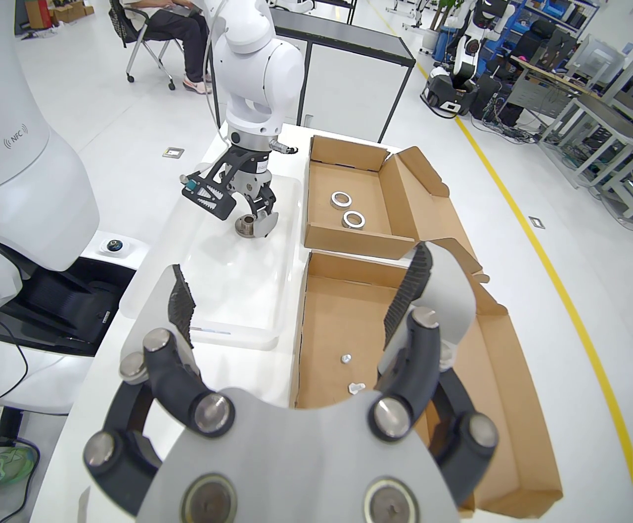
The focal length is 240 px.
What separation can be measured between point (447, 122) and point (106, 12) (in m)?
5.600

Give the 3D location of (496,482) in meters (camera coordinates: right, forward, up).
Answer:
(0.299, 0.319, -0.350)

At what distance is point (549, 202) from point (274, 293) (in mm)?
3149

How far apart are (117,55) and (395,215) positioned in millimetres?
3779

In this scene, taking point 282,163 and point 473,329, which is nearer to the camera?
point 473,329

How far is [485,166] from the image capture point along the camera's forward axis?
2.333m

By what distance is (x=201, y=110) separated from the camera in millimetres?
2100

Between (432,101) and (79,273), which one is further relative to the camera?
(432,101)

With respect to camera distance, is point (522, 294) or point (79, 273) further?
point (522, 294)

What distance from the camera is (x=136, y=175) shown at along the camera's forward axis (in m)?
1.545

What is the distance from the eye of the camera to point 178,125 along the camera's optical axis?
192.3 cm

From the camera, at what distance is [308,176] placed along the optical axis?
0.544m

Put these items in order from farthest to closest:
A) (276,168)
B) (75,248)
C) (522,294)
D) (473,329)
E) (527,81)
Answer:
(527,81)
(522,294)
(276,168)
(473,329)
(75,248)

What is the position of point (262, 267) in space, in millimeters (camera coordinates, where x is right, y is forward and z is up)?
(-76, 441, -26)

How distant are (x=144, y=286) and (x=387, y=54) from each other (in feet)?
3.338

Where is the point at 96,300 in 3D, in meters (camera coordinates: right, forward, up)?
(-0.691, 0.781, -0.157)

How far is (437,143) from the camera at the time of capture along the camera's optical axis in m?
2.418

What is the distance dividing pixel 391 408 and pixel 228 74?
14.33 inches

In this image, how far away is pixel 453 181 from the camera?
205.3 centimetres

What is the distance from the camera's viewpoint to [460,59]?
276.1 centimetres

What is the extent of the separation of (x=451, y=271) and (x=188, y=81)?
117.05 inches

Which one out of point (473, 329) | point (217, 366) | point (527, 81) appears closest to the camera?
point (217, 366)

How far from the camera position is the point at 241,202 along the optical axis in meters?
0.519
